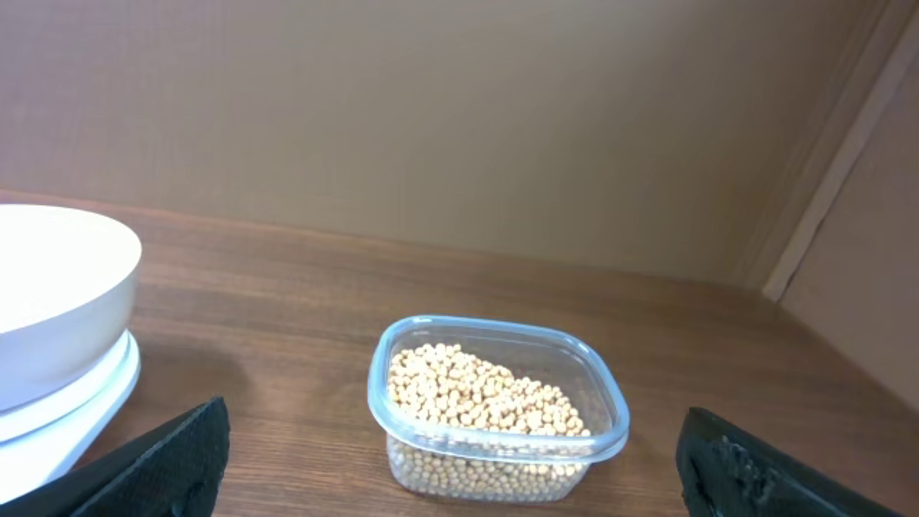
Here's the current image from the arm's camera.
If you faced the camera, which of your ears, left or right, would be nearer to the white scale at (52, 425)?
(A) right
(B) left
A
If you had to point to where the white scale at (52, 425) isn't, would you point left or right of centre?
(A) right
(B) left
A
